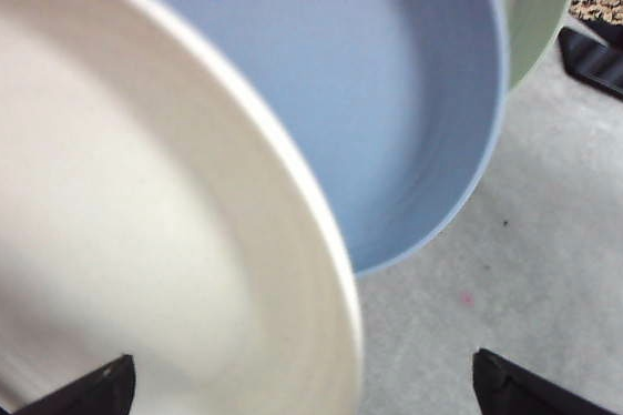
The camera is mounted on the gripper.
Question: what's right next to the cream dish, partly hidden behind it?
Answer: the blue dish

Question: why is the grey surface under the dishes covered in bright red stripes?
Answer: it isn't striped, it's a mottled grey with just a few small specks, one of them pinkish.

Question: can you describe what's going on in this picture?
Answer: a few round, rimmed dishes in cream, blue and green are seen up close above a mottled grey surface. the cream one is nearest and blurry, filling much of the left side. dark gripper tips poke in at the bottom, and there's a black object near the top right.

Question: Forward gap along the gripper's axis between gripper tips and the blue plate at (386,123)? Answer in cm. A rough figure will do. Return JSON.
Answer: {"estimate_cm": 12}

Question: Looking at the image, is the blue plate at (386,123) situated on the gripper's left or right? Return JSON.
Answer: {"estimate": "right"}

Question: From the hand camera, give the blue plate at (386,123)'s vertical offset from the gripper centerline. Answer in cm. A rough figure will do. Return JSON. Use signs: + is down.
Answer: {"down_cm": -5}

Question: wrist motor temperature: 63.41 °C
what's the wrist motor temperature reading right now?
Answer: 63.41 °c

